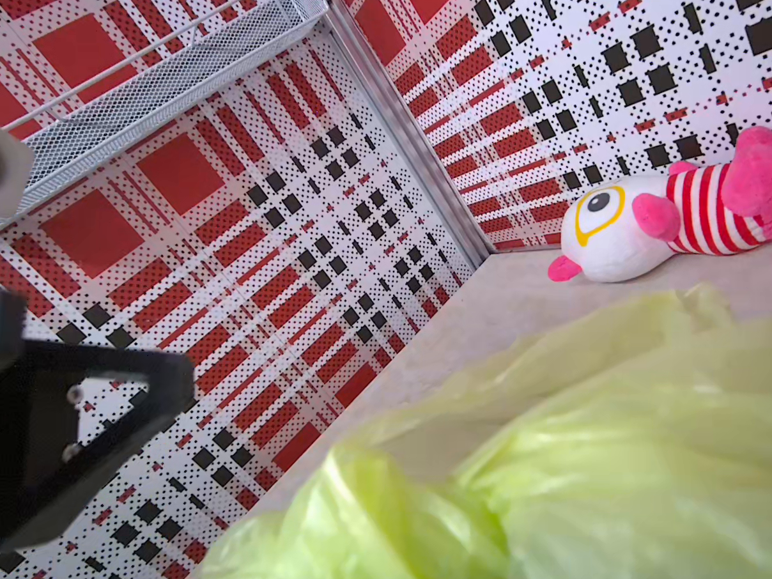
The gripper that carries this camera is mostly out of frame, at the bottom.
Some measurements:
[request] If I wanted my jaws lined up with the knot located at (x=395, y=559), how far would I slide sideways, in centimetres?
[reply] Left: 0.6 centimetres.
